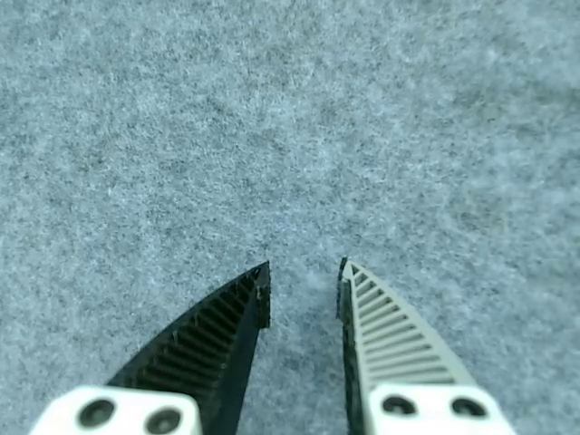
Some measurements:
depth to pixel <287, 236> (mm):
129
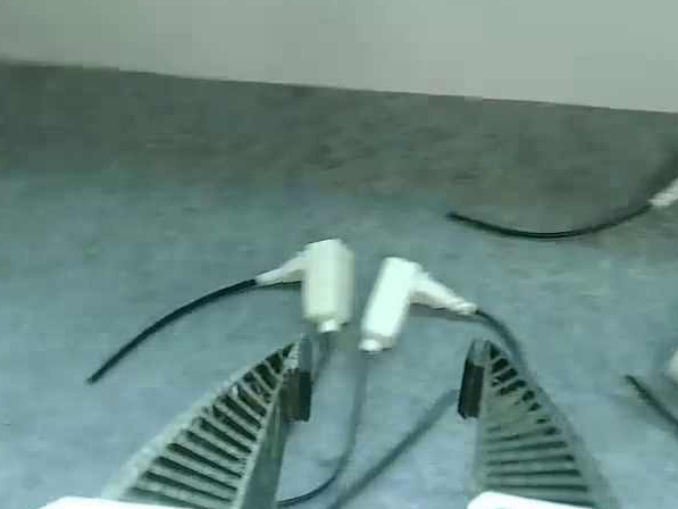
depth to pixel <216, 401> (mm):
102
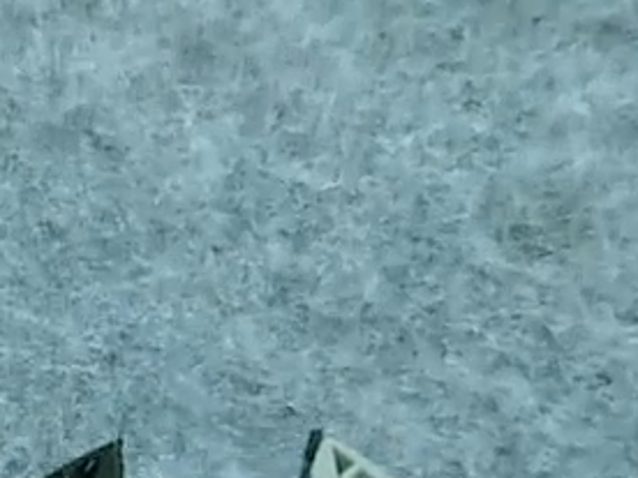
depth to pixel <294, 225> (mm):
149
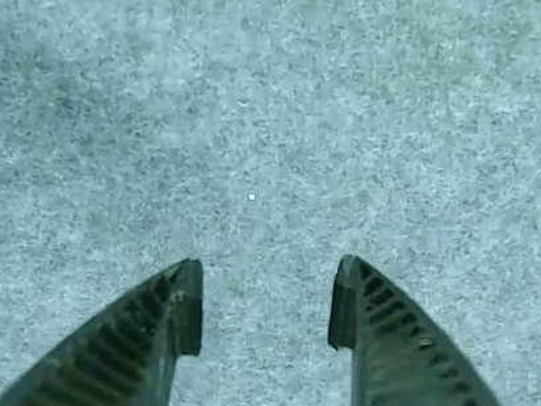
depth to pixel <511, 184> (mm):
258
